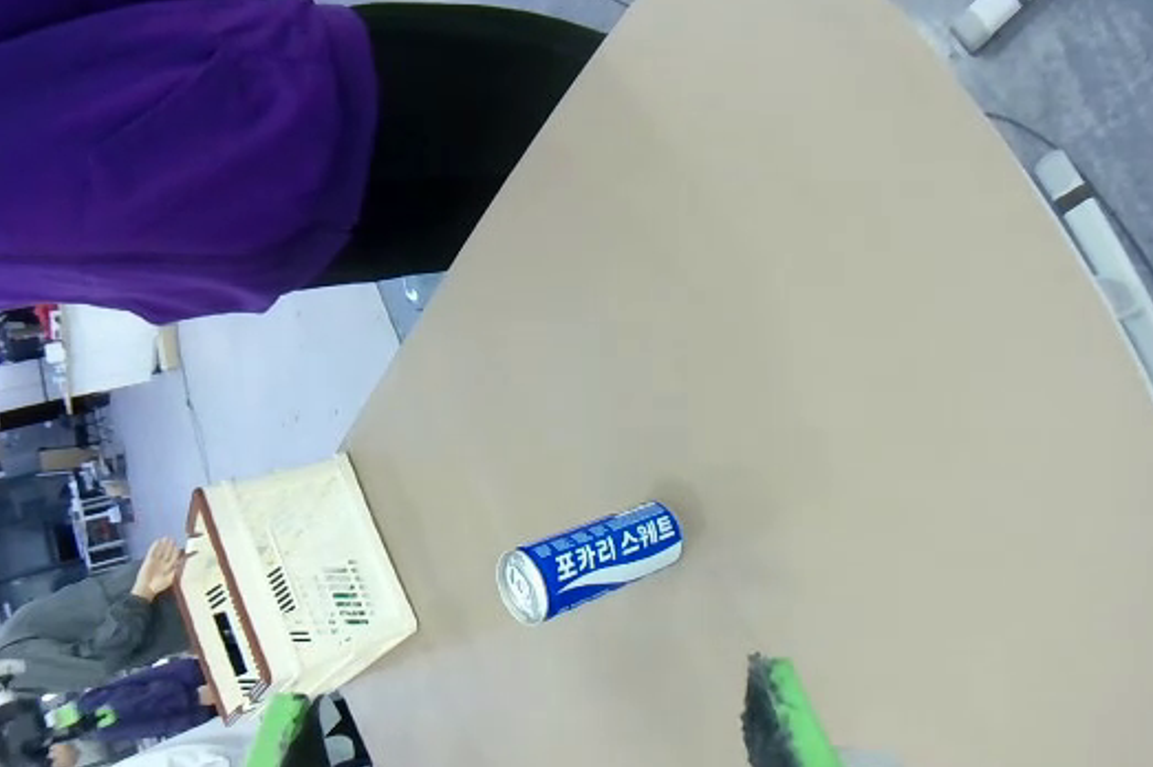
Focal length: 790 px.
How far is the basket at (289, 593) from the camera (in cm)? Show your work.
True size ~ 27.1 cm
Edge pixels: (252, 478), (323, 689)
Size in the image = sqrt((323 - 252)**2 + (689 - 478)**2) = 223 px
Distance = focal length * true size / size in the image = 790 * 27.1 / 223 = 96.0 cm
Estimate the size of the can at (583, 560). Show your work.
True size ~ 14.0 cm
Edge pixels: (501, 596), (678, 521)
Size in the image = sqrt((678 - 501)**2 + (596 - 521)**2) = 192 px
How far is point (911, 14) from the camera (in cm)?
102.4
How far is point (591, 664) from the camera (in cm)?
70.3
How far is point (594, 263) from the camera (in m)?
0.586
